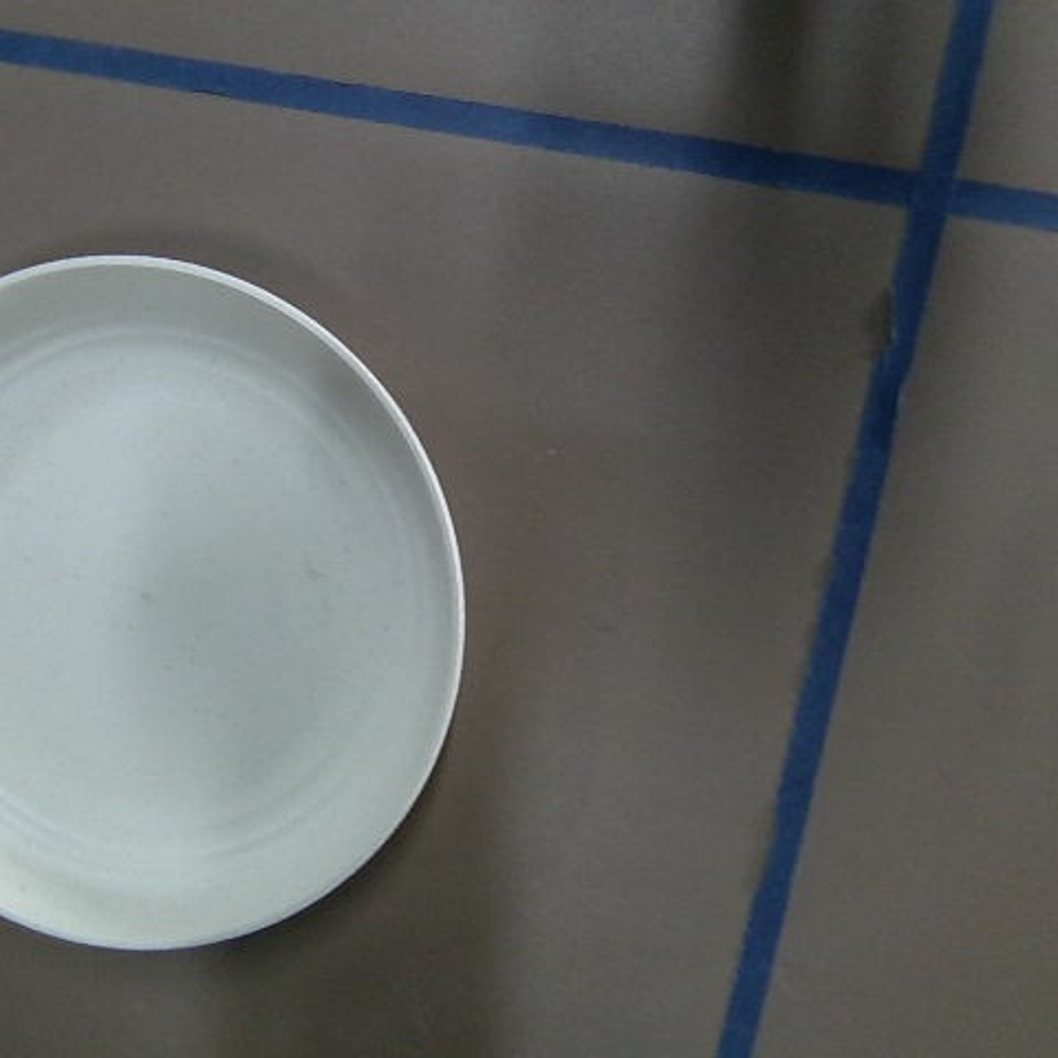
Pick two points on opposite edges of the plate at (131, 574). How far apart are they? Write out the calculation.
True size: about 20.5 cm
Edges: (131, 256), (131, 946)
Size in pixels = 946 - 256 = 690 px
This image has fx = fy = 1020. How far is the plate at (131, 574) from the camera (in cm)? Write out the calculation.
Depth = focal length * true size / size in pixels = 1020 * 20.5 / 690 = 30.3 cm
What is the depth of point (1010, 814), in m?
0.291
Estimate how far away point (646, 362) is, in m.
0.295
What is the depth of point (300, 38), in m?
0.301
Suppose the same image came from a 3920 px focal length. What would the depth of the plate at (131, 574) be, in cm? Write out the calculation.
Depth = focal length * true size / size in pixels = 3920 * 20.5 / 690 = 116.5 cm
